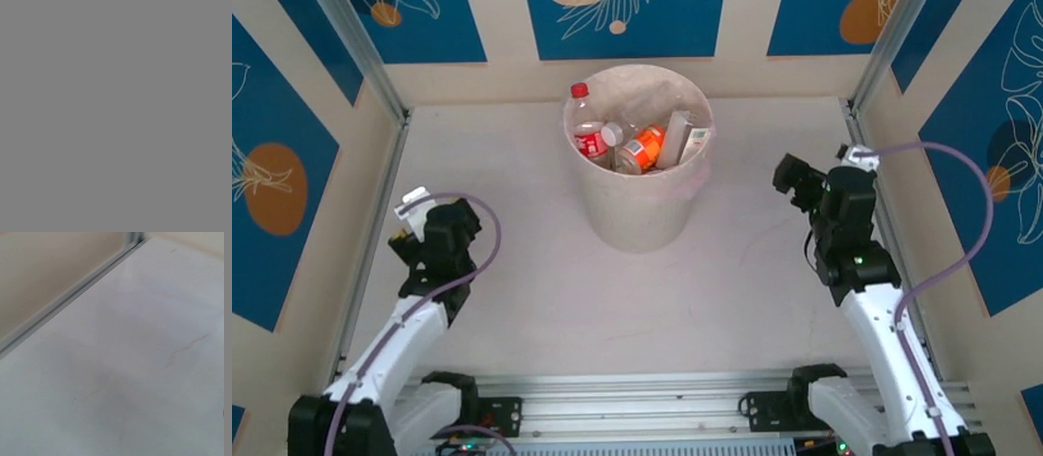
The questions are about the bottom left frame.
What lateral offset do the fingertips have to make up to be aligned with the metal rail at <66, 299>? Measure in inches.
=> left 3.0 in
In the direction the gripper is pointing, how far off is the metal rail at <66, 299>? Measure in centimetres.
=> 31.8 cm
